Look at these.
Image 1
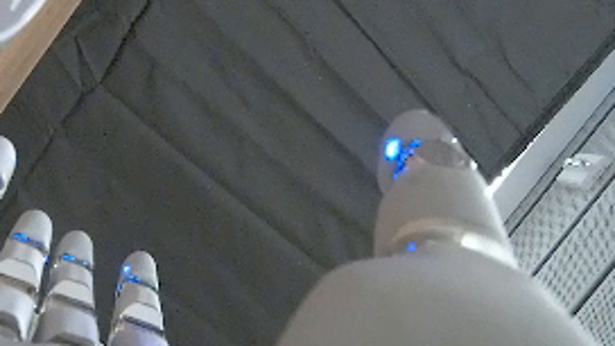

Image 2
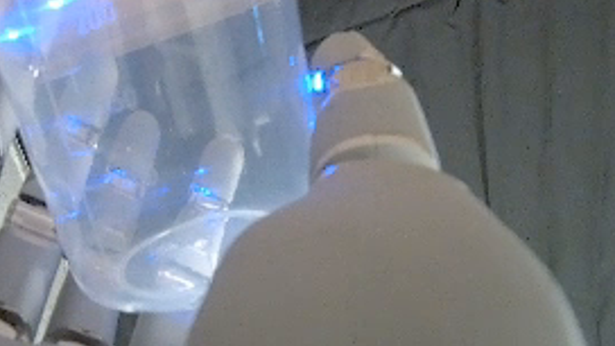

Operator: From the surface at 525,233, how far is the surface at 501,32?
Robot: 13.3in
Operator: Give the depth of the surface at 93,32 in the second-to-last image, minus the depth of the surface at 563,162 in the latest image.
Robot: -8.3in
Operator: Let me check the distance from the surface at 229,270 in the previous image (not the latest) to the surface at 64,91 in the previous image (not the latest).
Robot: 17.9in
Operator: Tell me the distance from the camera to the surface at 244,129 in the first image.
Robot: 37.5in
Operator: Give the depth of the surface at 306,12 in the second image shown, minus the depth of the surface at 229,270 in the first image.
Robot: -6.8in
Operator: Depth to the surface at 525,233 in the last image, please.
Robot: 40.4in
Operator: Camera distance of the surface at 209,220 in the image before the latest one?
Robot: 37.7in
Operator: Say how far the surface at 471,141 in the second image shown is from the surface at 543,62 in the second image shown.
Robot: 5.7in
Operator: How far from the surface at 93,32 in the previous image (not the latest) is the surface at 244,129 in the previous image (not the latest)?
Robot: 12.5in
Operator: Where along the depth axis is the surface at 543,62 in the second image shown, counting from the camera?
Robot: 36.8in
